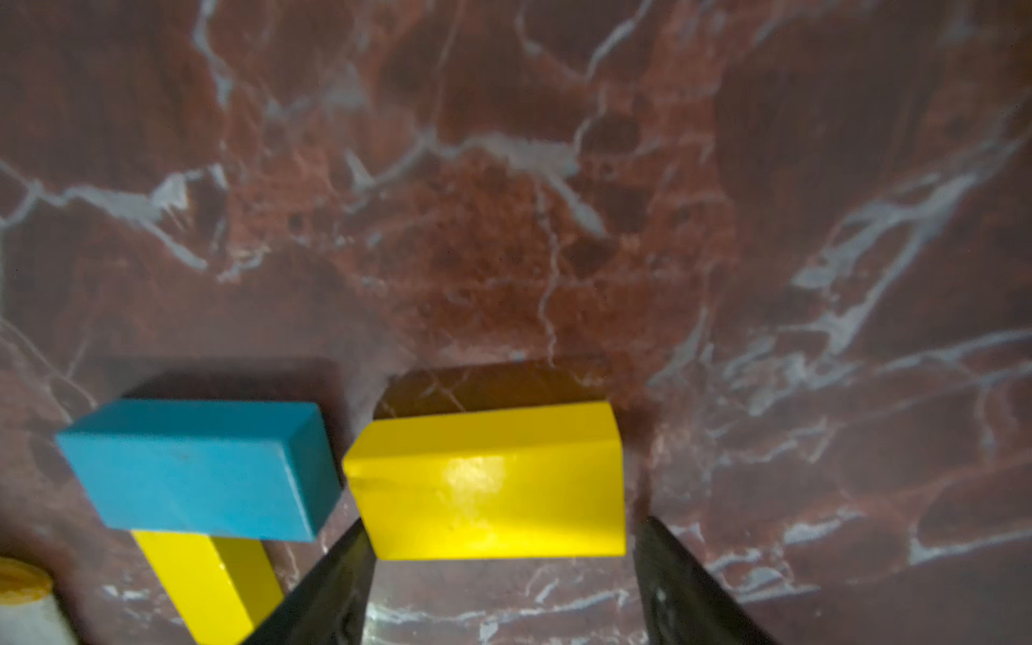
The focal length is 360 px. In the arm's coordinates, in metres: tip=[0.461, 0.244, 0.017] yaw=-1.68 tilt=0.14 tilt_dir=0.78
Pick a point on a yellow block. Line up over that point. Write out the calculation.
Yellow block: pixel (507, 482)
Spot straight below the gripper: (509, 511)
Gap right in the picture ≈ 0.000 m
Gap up in the picture ≈ 0.026 m
Picture right, in the arm's axes = (cos(yaw), sin(yaw)) = (cos(-1.68), sin(-1.68)) = (-0.109, -0.994)
Picture up, in the arm's axes = (-sin(yaw), cos(yaw)) = (0.994, -0.109)
Move = gap right × picture right + gap up × picture up = 0.000 × (-0.109, -0.994) + 0.026 × (0.994, -0.109) = (0.026, -0.003) m
New position = tip + move = (0.461, 0.244) + (0.026, -0.003) = (0.487, 0.241) m
Distance to move = √(0.026² + (-0.003)²) = 0.026 m
Lined up before moving (within 0.02 m)? 0.026 ≥ 0.02, so no
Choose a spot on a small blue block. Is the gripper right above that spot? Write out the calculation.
Small blue block: pixel (227, 468)
Spot straight below the gripper: (509, 511)
Gap right in the picture ≈ -0.065 m
Gap up in the picture ≈ 0.021 m
Picture right, in the arm's axes = (cos(yaw), sin(yaw)) = (cos(-1.68), sin(-1.68)) = (-0.109, -0.994)
Picture up, in the arm's axes = (-sin(yaw), cos(yaw)) = (0.994, -0.109)
Move = gap right × picture right + gap up × picture up = -0.065 × (-0.109, -0.994) + 0.021 × (0.994, -0.109) = (0.028, 0.062) m
New position = tip + move = (0.461, 0.244) + (0.028, 0.062) = (0.489, 0.306) m
Distance to move = √(0.028² + 0.062²) = 0.068 m
Lined up (within 0.02 m)? 0.068 ≥ 0.02, so no
